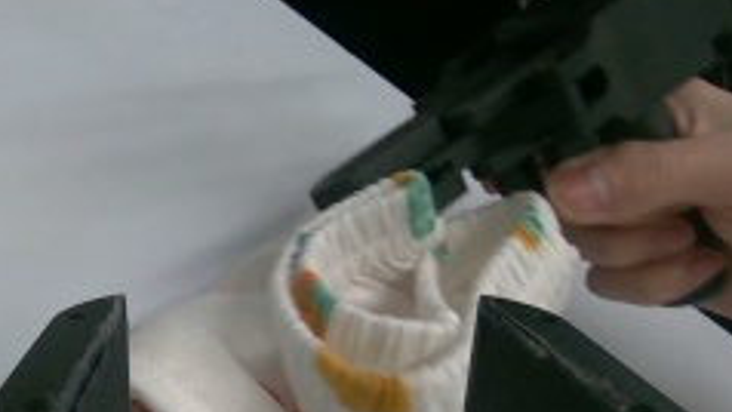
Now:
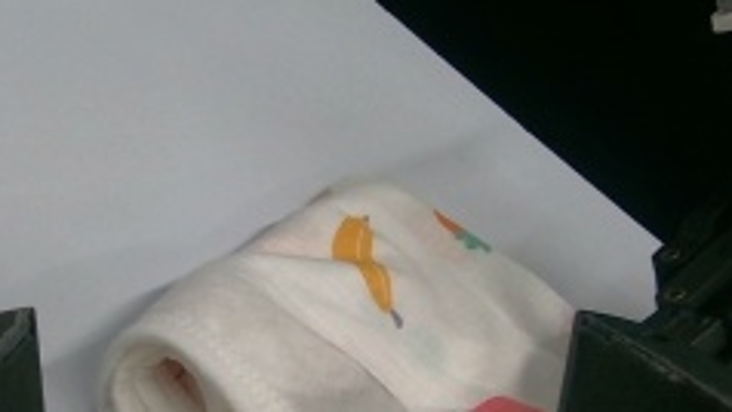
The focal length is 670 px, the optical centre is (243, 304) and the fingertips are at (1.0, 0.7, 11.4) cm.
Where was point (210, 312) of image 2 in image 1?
[168, 352]
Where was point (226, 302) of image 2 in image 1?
[182, 343]
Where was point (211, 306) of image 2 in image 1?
[168, 347]
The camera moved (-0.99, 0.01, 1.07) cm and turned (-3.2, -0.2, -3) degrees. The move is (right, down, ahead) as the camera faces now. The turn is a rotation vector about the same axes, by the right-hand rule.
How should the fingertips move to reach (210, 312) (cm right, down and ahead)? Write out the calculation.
Match in image 1: (168, 352)
Lens distortion: small
With the camera's turn undone = (168, 352) rotated by (3.2, 0.2, 3) degrees = (169, 311)
Parallax in x = 169 - 210 = -41 px
Pixels from centre = 169 - 243 = -74 px
Depth = (focal length * move right - pixels from centre * move ahead) / parallax = (670 * (-0.99) - (-74) * 1.07) / (-41) = (-663.3 - (-79.18)) / (-41) = -584.12 / (-41) = 14.2 cm
Right of the camera = (x - centre x) * depth / focal length = (210 - 243) * 14.2 / 670 = -0.7 cm
Down from the camera = (y - centre y) * depth / focal length = (312 - 304) * 14.2 / 670 = 0.2 cm
Offset = (right, down, depth) - fingertips = (-0.7, 0.2, 14.2) - (1.0, 0.7, 11.4) = (-1.7, -0.5, 2.8) cm
Between the fingers? no
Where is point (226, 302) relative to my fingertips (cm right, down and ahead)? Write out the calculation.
Match in image 1: (182, 343)
Lens distortion: small
With the camera's turn undone = (182, 343) rotated by (3.2, 0.2, 3) degrees = (183, 302)
Parallax in x = 183 - 226 = -43 px
Pixels from centre = 183 - 243 = -60 px
Depth = (focal length * move right - pixels from centre * move ahead) / parallax = (670 * (-0.99) - (-60) * 1.07) / (-43) = (-663.3 - (-64.2)) / (-43) = -599.1 / (-43) = 13.9 cm
Right of the camera = (x - centre x) * depth / focal length = (226 - 243) * 13.9 / 670 = -0.4 cm
Down from the camera = (y - centre y) * depth / focal length = (302 - 304) * 13.9 / 670 = 0.0 cm
Offset = (right, down, depth) - fingertips = (-0.4, 0.0, 13.9) - (1.0, 0.7, 11.4) = (-1.4, -0.7, 2.5) cm
Between the fingers? no
